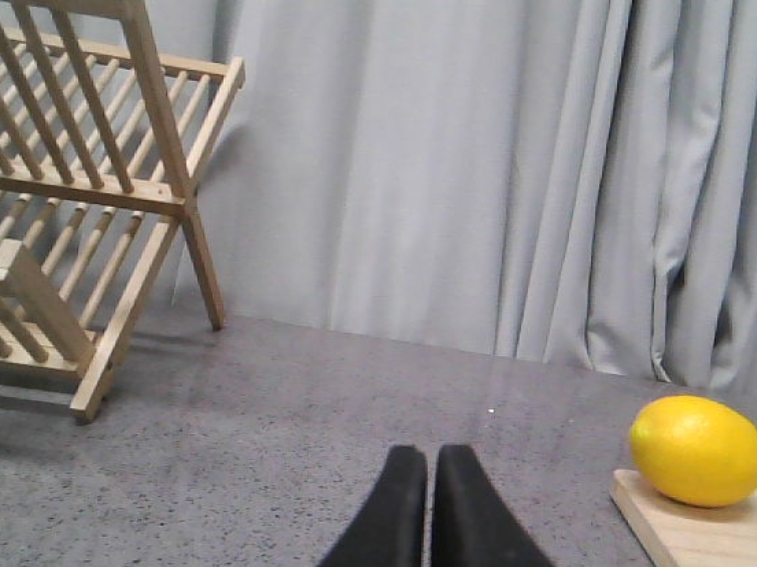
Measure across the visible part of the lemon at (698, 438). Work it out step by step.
Actual span ≈ 6.2 cm
Edge pixels: (698, 397), (698, 504)
Apparent span = 504 − 397 = 107 px
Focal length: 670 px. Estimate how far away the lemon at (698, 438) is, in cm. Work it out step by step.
Distance from the camera = focal length × actual span / apparent span = 670 × 6.2 / 107 = 38.8 cm
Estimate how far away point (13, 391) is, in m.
0.47
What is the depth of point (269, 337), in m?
0.70
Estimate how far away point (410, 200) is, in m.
0.77
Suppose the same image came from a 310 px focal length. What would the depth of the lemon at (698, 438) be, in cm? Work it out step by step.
Distance from the camera = focal length × actual span / apparent span = 310 × 6.2 / 107 = 18.0 cm
